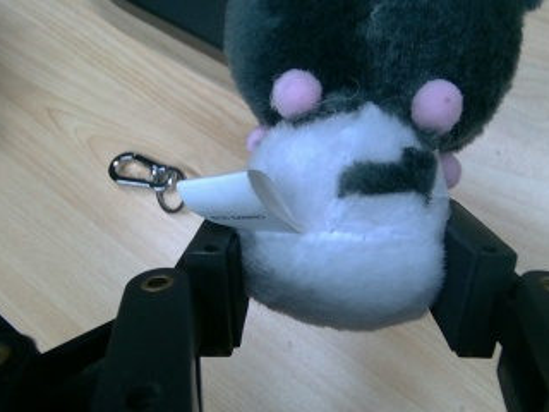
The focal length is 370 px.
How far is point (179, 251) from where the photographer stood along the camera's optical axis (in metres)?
0.242

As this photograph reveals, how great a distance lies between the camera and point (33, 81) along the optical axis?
297 millimetres

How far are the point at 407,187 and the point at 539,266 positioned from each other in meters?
0.158

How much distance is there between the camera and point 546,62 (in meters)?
0.194

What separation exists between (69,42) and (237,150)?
0.547 ft

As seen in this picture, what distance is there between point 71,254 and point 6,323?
74 mm

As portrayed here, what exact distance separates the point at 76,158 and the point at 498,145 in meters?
0.275

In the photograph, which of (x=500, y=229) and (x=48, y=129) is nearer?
(x=500, y=229)

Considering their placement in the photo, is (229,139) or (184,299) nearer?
(184,299)

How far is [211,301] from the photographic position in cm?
7.8

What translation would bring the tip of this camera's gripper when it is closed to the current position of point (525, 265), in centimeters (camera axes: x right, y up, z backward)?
(11.4, -2.4, -7.3)

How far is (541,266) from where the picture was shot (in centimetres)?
18.2

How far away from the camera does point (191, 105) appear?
254 millimetres

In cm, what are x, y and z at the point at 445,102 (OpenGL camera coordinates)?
(3.5, 2.1, -7.4)

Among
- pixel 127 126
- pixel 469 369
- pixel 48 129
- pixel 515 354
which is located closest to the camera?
pixel 515 354

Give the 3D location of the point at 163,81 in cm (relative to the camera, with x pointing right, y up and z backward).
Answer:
(-7.6, 8.6, -26.3)

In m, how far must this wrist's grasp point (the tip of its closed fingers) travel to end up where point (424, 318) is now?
0.118

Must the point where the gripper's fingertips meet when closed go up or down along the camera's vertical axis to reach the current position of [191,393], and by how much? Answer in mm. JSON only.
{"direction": "down", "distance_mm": 18}

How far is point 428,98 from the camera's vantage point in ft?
0.245

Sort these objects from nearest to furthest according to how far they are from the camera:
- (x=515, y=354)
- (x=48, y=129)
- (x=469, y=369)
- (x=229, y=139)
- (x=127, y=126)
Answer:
1. (x=515, y=354)
2. (x=469, y=369)
3. (x=229, y=139)
4. (x=127, y=126)
5. (x=48, y=129)

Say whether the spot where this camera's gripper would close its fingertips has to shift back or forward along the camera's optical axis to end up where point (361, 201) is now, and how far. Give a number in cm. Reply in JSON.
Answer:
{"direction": "back", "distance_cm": 3.7}

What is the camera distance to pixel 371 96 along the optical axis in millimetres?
78

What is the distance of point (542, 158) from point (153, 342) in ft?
0.700

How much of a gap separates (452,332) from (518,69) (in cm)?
18.7

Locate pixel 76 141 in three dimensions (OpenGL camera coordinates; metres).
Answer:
(-0.141, 0.046, -0.278)

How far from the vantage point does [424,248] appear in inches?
3.08

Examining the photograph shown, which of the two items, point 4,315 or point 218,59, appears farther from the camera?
point 4,315
